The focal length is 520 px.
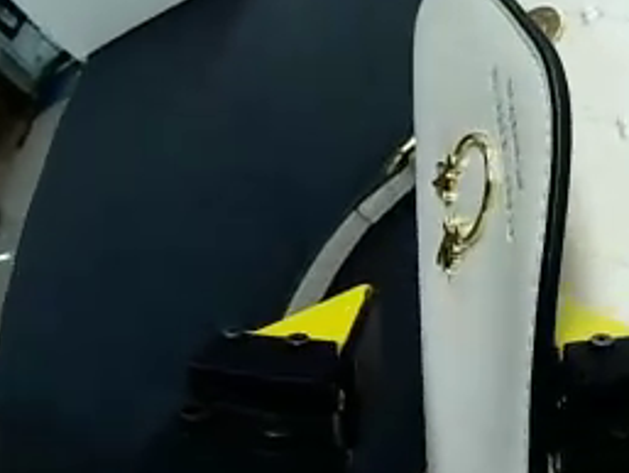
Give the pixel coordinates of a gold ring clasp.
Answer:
[463, 194]

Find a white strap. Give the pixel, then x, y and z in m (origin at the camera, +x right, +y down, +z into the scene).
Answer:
[338,243], at (0.011, 0.003, 0.235)

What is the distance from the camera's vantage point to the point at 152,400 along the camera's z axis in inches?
10.52

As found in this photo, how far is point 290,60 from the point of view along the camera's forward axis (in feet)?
1.046

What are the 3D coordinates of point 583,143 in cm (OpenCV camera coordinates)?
(7.7, -2.5, 13.2)

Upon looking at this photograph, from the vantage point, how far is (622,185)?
121 mm

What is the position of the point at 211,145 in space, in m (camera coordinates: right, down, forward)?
(-0.067, -0.055, 0.327)

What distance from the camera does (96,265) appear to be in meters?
0.350

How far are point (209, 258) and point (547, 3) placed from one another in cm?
21.1

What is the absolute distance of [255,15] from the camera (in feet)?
1.214

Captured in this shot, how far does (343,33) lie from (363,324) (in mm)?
235

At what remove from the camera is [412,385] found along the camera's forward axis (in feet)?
0.622

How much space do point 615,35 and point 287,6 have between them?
266 mm

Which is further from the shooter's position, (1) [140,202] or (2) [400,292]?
(1) [140,202]

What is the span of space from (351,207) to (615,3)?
0.145m

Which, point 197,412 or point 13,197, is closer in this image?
point 197,412

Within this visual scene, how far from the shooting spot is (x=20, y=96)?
10.674 feet

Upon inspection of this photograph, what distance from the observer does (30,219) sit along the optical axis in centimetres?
45.8
